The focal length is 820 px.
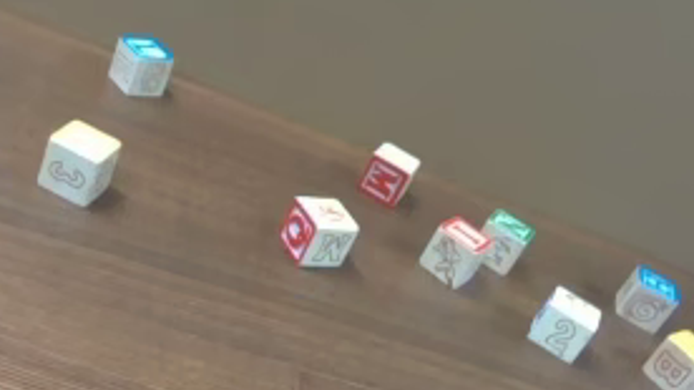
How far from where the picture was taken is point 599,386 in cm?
49.9

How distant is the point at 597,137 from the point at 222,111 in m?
0.295

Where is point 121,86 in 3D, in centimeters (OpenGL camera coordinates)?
(-15.6, 7.5, -55.6)

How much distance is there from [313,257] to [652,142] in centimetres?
33.4

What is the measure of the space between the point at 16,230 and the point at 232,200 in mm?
145

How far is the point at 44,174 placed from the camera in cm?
42.2

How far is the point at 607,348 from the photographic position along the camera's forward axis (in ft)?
1.784

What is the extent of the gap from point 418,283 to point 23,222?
238 mm

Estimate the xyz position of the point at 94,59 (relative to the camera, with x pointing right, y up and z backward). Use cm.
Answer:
(-18.3, 9.8, -57.9)

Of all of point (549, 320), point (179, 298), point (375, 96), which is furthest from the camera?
point (375, 96)

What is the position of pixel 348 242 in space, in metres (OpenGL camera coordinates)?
(0.000, -0.028, -0.473)

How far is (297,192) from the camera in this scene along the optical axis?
54.1 centimetres

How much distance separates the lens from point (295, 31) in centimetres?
60.6

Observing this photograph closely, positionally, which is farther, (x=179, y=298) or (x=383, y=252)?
(x=383, y=252)

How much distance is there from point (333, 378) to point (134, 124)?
0.226 metres

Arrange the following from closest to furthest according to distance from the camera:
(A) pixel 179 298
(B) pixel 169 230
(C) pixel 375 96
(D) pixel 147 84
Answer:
(A) pixel 179 298, (B) pixel 169 230, (D) pixel 147 84, (C) pixel 375 96

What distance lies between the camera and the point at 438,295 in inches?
19.99

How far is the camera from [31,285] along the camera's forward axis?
359 millimetres

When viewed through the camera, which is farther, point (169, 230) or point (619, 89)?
point (619, 89)

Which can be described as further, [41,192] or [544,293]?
[544,293]

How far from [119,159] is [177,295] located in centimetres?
11.9

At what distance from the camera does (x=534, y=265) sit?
1.972 ft

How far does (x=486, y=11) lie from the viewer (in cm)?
60.4
